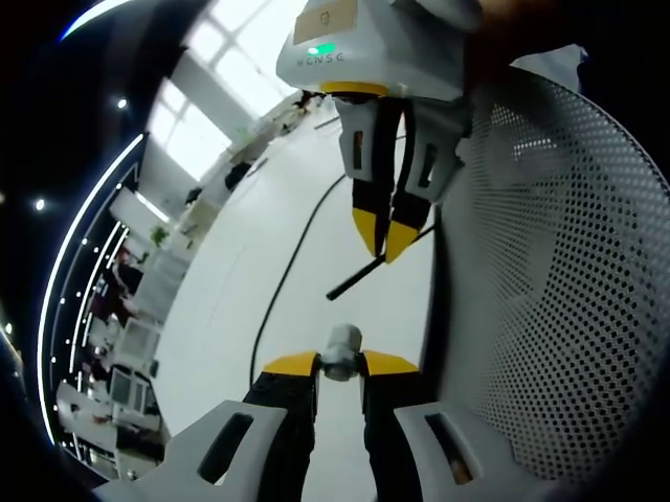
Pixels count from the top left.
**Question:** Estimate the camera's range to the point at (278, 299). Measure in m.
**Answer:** 0.419 metres

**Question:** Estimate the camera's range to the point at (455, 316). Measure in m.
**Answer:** 0.226 metres

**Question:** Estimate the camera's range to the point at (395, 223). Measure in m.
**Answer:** 0.145 metres

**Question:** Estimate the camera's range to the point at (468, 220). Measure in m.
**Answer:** 0.263 metres

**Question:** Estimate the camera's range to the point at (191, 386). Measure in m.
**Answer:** 0.439 metres

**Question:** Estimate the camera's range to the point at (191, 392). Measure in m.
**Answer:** 0.425 metres

